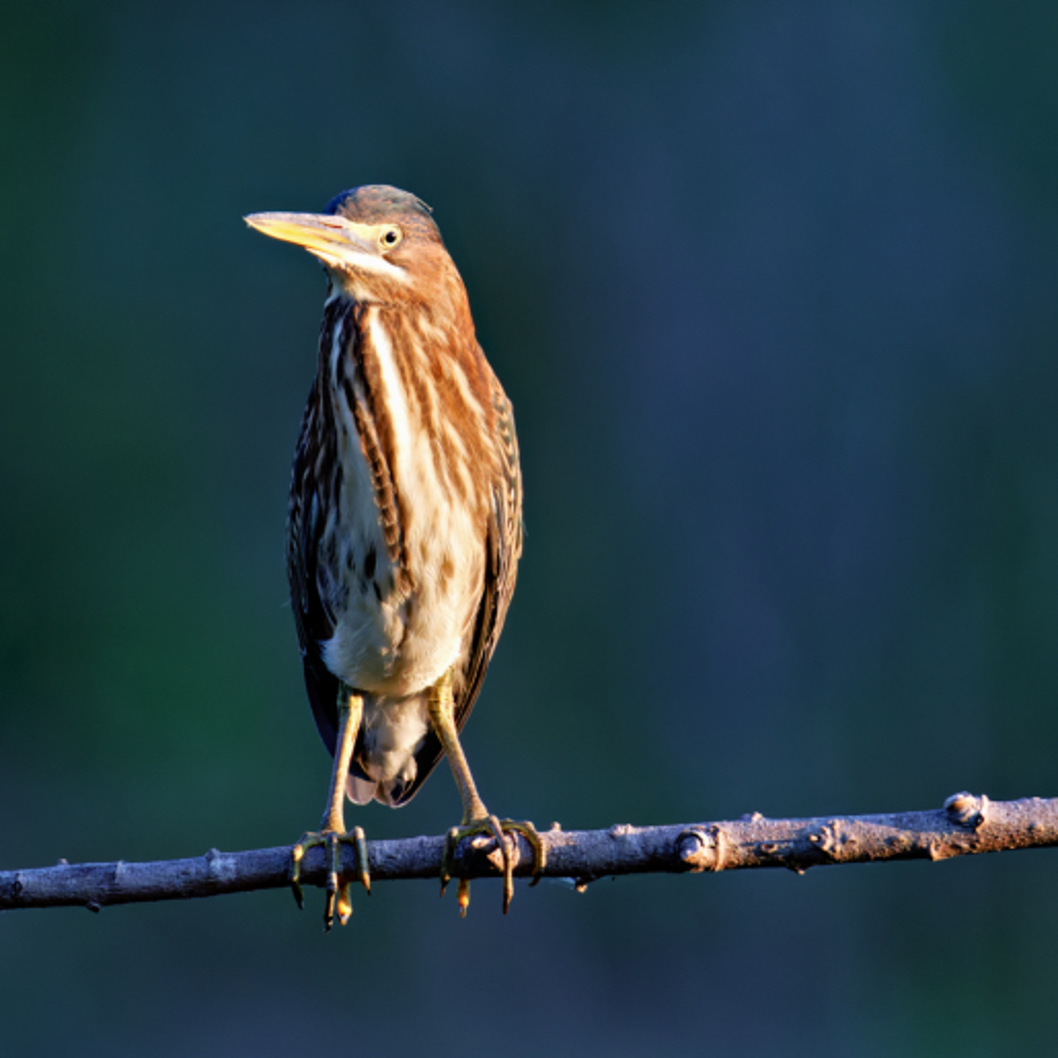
the green heron grasp width: 0.09 metres.
the green heron depth estimate: 0.85 metres.
